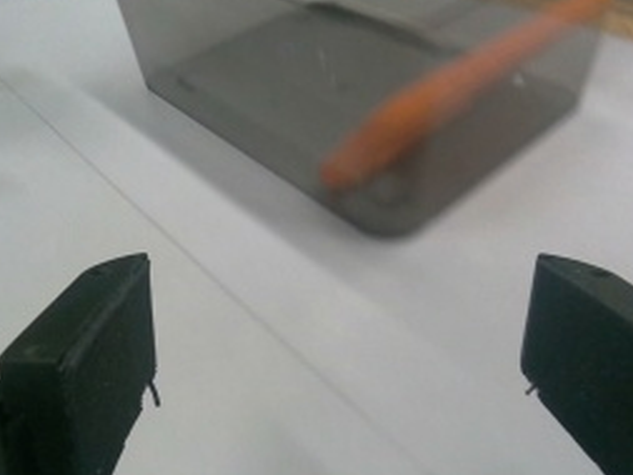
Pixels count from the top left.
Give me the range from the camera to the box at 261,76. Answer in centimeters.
Roughly 24.2 cm

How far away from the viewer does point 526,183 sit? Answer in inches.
Roughly 10.5 in

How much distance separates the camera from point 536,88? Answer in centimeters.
Roughly 25.6 cm

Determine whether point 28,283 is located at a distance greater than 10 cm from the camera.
Yes

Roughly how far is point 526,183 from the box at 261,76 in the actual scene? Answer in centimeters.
Roughly 13.5 cm

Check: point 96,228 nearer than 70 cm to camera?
Yes

